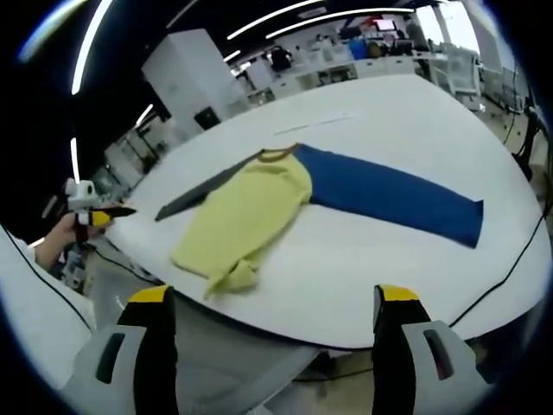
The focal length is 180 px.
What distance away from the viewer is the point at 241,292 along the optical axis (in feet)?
0.836

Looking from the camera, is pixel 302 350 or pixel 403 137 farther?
pixel 403 137

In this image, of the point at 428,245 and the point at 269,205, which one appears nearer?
the point at 428,245

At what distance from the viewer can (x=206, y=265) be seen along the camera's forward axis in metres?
0.320

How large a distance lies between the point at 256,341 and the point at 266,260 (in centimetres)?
12.7

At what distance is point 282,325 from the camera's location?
0.195 m

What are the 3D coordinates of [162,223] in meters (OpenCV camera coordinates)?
(-0.389, 0.054, 0.562)

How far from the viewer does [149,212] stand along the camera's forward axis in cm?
73.5

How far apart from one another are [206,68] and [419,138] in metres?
3.402

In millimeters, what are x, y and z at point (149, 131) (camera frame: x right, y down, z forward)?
(-3684, -2257, 4181)

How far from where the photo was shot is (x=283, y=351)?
0.170m

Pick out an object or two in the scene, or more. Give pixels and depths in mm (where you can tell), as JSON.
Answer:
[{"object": "dark sleeve", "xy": [199, 194], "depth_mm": 542}, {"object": "blue sleeve", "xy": [389, 194], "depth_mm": 249}, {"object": "black cable", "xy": [506, 277]}]

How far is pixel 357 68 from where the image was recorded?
1.554 m

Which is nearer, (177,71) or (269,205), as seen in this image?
(269,205)

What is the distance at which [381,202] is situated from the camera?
9.75 inches

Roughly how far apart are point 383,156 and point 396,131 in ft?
0.387

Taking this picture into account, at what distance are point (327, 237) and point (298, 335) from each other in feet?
0.468

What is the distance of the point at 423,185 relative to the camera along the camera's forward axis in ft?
0.734
